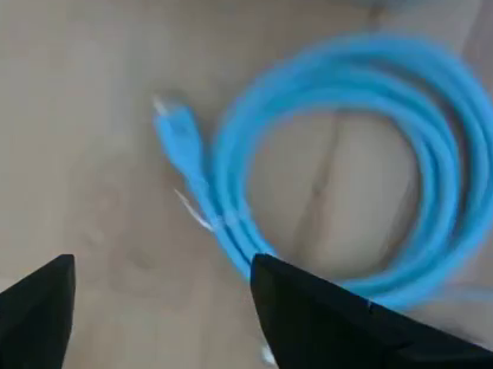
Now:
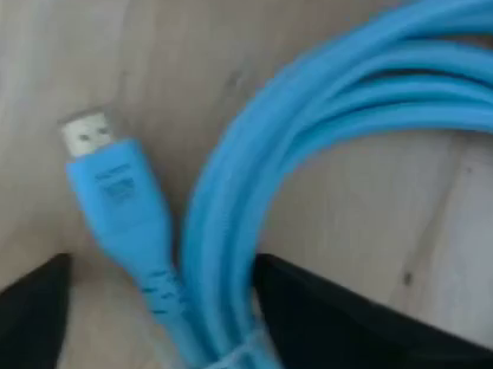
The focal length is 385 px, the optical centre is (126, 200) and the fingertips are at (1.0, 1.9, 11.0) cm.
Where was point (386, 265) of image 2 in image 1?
[301, 184]
